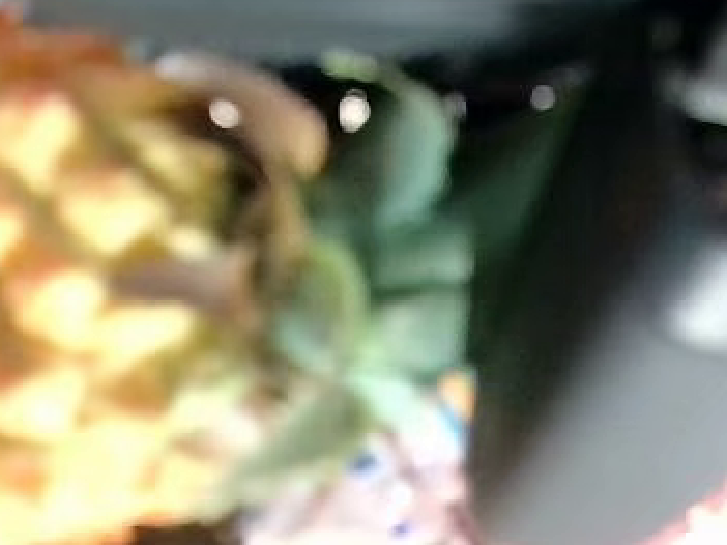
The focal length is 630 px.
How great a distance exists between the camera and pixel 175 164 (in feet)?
0.360

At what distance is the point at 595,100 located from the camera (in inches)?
2.64

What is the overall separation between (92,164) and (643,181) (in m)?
0.084

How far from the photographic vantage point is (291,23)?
6.5 cm

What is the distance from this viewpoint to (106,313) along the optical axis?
105 mm

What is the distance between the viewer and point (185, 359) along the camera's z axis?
0.110 m

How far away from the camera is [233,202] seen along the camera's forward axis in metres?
0.113

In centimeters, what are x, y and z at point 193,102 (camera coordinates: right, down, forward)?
(-2.9, -2.9, 11.4)

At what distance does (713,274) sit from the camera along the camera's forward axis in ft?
0.191

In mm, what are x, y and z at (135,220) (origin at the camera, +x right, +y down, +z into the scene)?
(-35, -8, 105)

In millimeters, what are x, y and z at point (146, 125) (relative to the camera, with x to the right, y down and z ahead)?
(-35, -24, 111)

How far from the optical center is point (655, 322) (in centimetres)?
6.6

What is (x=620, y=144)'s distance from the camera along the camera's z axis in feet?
0.209
